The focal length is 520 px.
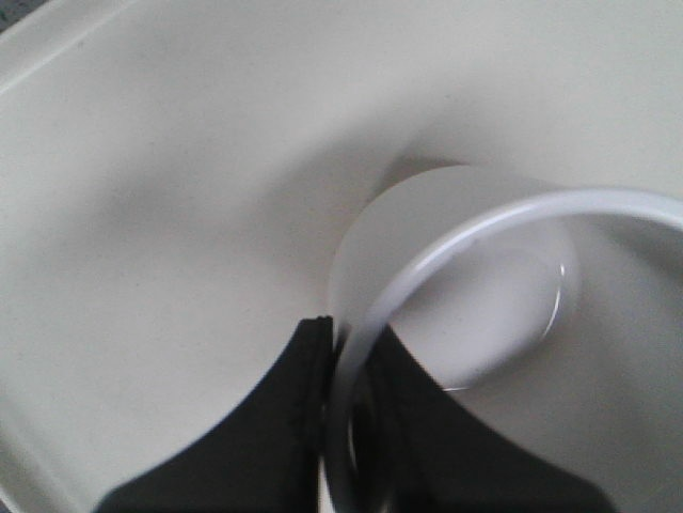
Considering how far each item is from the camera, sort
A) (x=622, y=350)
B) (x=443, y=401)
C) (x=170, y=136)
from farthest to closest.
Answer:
(x=170, y=136), (x=622, y=350), (x=443, y=401)

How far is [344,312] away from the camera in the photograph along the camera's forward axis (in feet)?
0.37

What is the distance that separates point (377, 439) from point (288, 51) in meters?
0.14

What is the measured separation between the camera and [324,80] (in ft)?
0.61

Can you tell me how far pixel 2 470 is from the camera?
0.17 metres

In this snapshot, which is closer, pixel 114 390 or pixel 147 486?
pixel 147 486

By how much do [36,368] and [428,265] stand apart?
154 millimetres

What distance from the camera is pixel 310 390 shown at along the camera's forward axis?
0.284 ft

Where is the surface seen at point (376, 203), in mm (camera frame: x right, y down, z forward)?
(12, -10, 186)

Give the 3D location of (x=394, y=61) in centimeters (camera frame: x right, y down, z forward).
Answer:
(1.9, -6.1, 18.8)

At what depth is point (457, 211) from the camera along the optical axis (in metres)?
0.10

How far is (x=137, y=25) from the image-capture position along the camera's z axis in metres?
0.18

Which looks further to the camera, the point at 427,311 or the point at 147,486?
the point at 427,311

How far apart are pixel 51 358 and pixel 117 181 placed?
0.07m

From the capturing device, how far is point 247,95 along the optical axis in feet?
0.60

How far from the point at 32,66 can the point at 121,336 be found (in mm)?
95

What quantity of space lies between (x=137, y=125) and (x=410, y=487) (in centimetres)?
15.6

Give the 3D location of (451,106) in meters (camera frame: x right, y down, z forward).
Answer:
(0.040, -0.046, 0.191)

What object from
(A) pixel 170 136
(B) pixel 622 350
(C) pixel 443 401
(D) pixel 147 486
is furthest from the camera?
(A) pixel 170 136

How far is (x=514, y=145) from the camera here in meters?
0.19

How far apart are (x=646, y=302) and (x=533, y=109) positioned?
7.9 cm

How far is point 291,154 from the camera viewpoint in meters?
0.19
